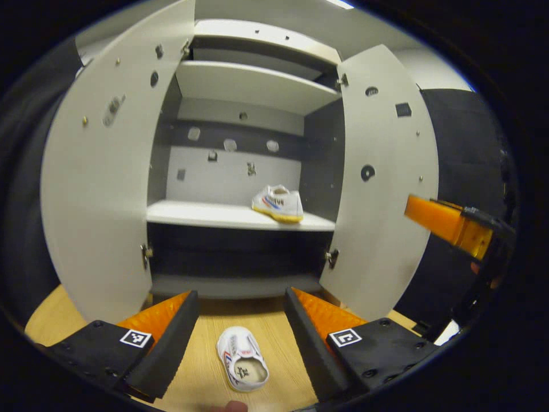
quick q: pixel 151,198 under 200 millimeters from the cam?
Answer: No
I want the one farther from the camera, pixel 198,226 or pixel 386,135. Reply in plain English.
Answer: Pixel 198,226 is farther.
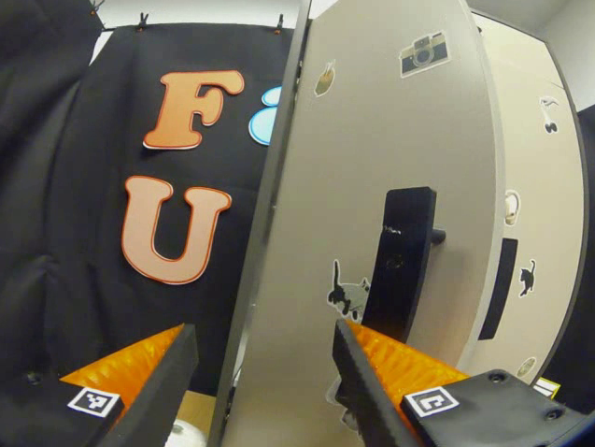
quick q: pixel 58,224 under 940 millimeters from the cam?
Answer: Yes
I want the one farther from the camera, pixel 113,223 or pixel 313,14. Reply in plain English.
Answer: Pixel 113,223 is farther.
